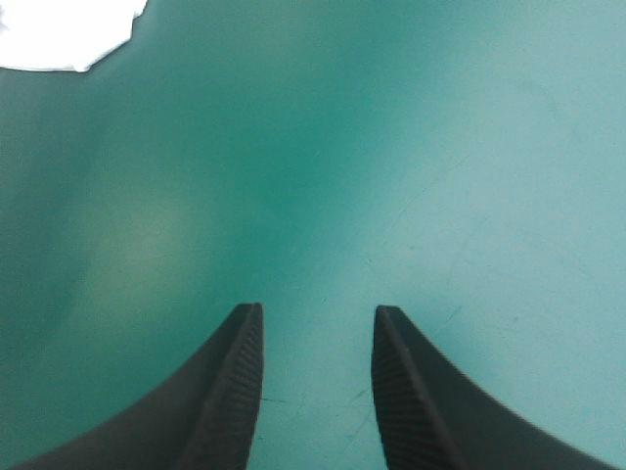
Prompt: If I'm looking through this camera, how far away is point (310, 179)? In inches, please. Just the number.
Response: 14.3

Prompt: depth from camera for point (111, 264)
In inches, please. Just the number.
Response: 15.0

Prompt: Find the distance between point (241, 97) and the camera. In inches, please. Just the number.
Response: 15.4

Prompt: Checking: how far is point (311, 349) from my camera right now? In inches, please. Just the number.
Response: 13.2

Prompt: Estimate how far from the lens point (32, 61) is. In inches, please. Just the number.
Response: 17.0

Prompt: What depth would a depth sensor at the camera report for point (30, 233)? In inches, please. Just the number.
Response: 16.0

